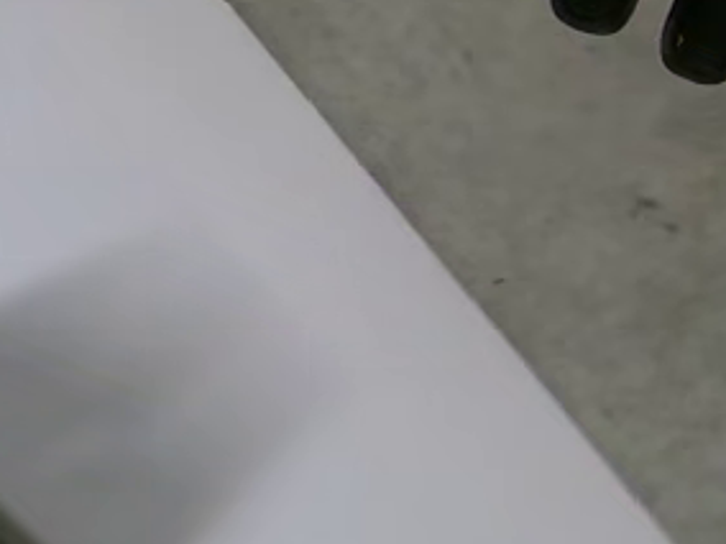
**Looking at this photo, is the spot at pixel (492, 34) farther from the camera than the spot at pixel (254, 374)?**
Yep.

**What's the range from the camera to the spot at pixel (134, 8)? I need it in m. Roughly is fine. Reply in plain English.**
That's 0.48 meters.

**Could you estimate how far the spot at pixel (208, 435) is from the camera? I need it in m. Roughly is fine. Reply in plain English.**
Somewhere near 0.33 meters.

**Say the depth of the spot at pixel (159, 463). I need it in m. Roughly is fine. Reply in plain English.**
Estimated at 0.30 meters.

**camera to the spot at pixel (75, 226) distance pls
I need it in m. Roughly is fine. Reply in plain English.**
About 0.35 meters from the camera.

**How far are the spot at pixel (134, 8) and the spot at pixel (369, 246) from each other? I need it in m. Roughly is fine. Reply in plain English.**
That's roughly 0.16 meters.

